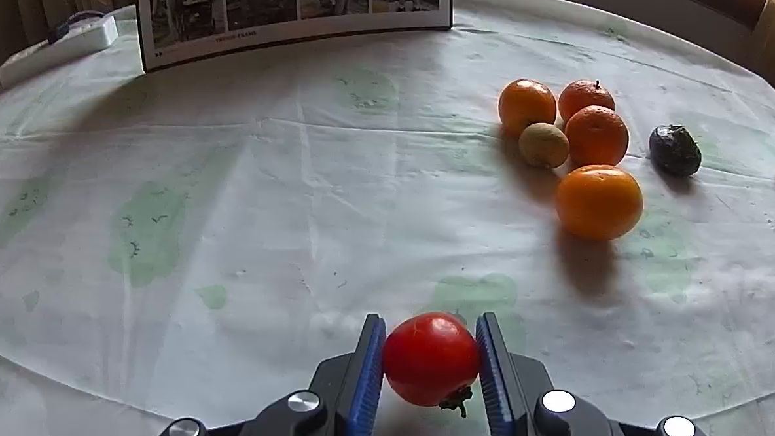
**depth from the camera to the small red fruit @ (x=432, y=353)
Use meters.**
0.10

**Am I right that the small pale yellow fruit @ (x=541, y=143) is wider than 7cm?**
No

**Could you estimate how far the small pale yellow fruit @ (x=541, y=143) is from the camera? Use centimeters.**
21

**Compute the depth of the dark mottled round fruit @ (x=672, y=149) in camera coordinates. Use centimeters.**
23

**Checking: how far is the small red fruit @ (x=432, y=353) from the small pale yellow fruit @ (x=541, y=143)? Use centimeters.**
15

